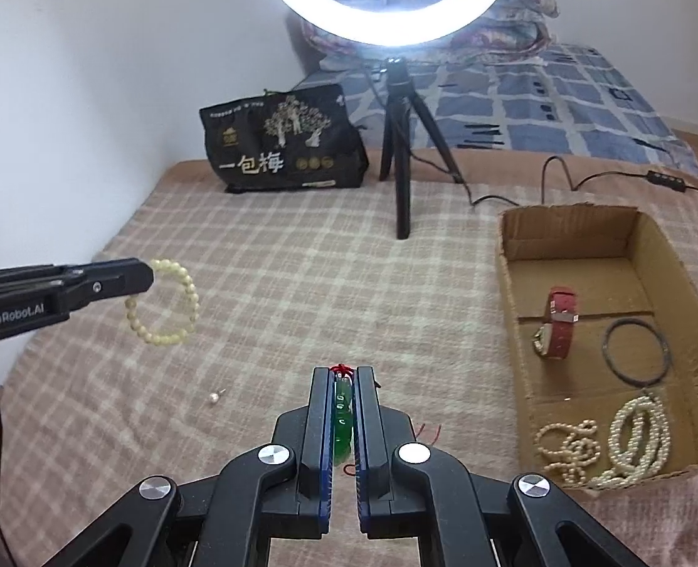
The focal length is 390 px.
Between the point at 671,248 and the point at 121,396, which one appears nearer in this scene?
the point at 671,248

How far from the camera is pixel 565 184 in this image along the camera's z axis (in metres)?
0.449

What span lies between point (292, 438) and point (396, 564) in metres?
0.196

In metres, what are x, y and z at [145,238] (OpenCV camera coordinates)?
(-0.324, -0.071, 0.551)

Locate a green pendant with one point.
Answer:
[342,420]

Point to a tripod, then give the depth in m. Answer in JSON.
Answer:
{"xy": [399, 176], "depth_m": 0.423}

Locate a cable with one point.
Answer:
(666, 181)

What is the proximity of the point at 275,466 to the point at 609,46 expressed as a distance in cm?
173.0

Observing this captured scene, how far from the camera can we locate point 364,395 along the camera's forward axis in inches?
4.10

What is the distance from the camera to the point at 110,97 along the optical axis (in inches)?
20.41

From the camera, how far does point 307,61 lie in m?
1.122

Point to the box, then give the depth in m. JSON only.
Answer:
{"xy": [519, 363], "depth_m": 0.239}

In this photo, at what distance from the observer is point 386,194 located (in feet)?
1.652

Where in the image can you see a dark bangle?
(636, 350)

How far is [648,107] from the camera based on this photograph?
0.645 metres

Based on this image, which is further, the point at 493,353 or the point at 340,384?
the point at 493,353

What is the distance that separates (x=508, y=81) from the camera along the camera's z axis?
0.812 metres

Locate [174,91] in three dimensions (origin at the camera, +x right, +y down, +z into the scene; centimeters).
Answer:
(-35.2, -39.0, 65.6)

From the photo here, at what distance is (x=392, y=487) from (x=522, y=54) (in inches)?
45.93

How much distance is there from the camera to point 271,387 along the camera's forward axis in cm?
32.7

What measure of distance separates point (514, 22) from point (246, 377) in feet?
3.534

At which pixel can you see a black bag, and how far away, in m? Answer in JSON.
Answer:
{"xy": [280, 144], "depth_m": 0.514}

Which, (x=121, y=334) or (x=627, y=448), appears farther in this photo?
(x=121, y=334)
